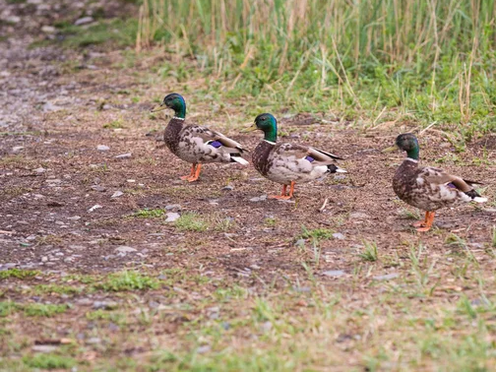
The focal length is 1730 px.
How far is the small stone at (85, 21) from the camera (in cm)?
2789.1
